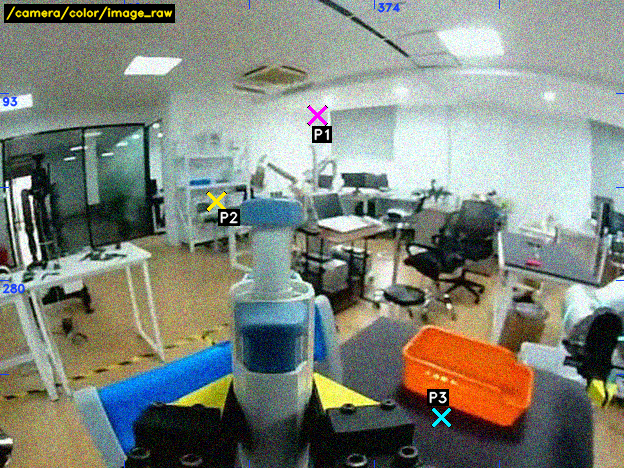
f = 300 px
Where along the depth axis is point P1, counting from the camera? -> ~6.24 meters.
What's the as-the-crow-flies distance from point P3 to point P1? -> ~6.46 meters.
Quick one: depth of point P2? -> ~4.69 meters.
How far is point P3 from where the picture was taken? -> ~0.47 meters.
